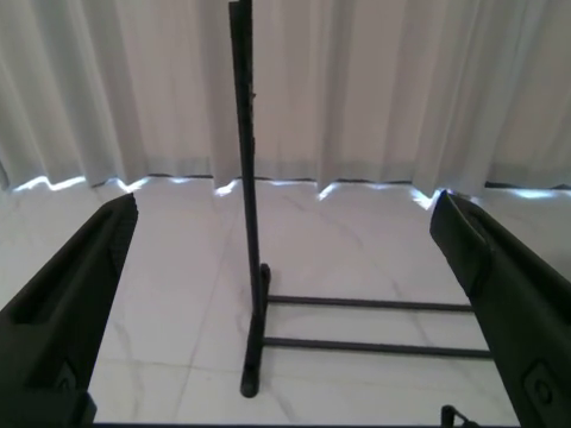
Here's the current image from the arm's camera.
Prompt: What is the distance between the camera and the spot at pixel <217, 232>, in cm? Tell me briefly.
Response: Its depth is about 133 cm.

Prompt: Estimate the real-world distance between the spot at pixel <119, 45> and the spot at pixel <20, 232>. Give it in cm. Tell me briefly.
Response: Approximately 76 cm.

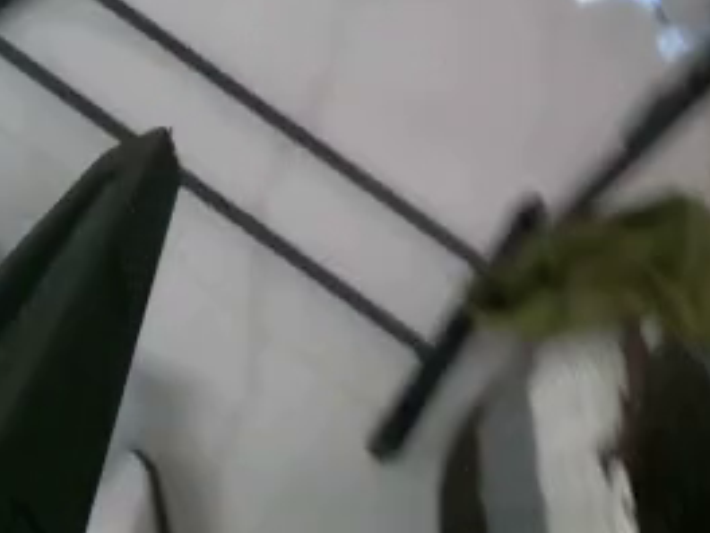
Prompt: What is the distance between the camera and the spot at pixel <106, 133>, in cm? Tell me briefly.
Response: Its depth is about 109 cm.

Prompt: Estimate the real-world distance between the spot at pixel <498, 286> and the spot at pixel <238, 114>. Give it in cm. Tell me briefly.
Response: Approximately 55 cm.

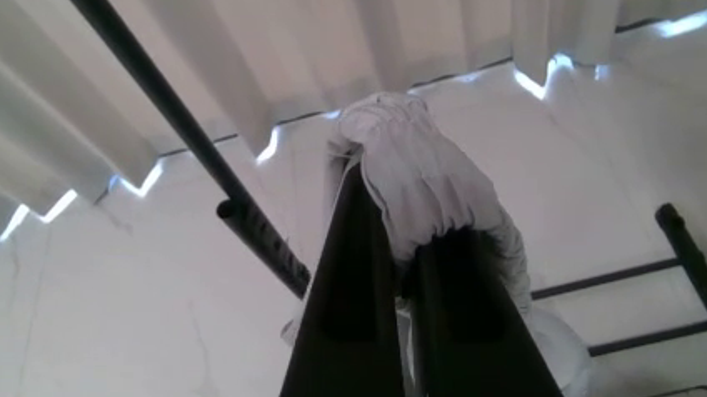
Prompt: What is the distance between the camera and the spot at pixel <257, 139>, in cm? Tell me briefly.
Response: Its depth is about 156 cm.

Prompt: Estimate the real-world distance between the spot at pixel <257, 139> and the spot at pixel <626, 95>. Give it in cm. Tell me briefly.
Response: Approximately 100 cm.

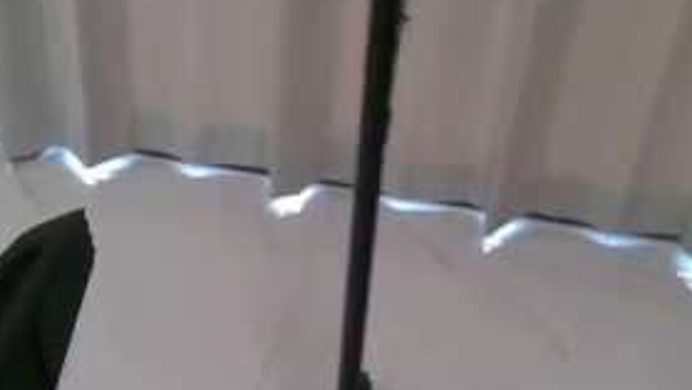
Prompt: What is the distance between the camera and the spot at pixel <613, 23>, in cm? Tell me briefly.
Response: Its depth is about 138 cm.

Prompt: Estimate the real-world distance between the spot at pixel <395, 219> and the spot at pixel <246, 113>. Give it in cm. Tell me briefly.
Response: Approximately 35 cm.

